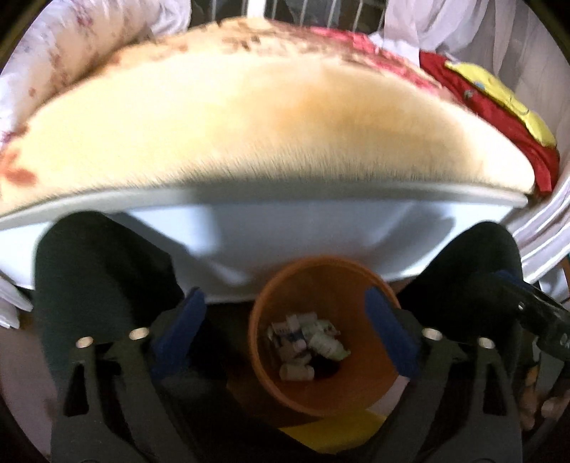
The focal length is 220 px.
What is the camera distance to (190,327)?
8.6cm

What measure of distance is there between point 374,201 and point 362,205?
14mm

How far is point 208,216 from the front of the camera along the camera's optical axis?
0.202m

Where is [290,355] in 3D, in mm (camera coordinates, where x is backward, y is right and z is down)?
(-427, 9, 272)

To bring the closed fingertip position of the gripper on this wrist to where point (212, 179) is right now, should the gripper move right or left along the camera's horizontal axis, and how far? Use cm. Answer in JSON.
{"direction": "left", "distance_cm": 4.6}

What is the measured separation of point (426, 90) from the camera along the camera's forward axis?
0.334 meters

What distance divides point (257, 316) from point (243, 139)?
0.742 ft

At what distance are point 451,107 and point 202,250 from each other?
0.380 meters

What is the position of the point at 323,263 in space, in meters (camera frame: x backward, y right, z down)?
(-0.332, 0.057, 0.048)

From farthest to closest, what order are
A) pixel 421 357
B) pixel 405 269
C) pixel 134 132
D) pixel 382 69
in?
pixel 405 269 > pixel 382 69 > pixel 134 132 > pixel 421 357

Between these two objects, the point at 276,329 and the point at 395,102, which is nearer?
the point at 395,102

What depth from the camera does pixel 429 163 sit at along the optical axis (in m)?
0.147

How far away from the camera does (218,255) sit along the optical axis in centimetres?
27.6

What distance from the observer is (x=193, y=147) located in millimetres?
110

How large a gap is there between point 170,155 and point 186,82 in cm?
5.8

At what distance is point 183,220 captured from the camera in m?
0.198

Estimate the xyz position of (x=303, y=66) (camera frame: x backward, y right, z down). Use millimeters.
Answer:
(-132, 13, -126)

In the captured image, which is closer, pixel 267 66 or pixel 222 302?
pixel 267 66

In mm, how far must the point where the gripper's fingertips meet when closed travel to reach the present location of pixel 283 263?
198

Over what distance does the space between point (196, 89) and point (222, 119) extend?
0.033 meters

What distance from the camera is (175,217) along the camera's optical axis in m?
0.193

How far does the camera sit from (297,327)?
1.487 feet

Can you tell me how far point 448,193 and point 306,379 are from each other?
44.9cm

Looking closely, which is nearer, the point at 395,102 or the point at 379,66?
the point at 395,102

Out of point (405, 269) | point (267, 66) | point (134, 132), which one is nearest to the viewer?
point (134, 132)

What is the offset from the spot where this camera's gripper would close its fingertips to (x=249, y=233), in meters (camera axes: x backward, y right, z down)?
(-0.111, -0.041, -0.032)

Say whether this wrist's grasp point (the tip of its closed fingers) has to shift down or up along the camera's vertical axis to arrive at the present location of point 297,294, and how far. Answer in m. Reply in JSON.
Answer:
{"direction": "down", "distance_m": 0.086}
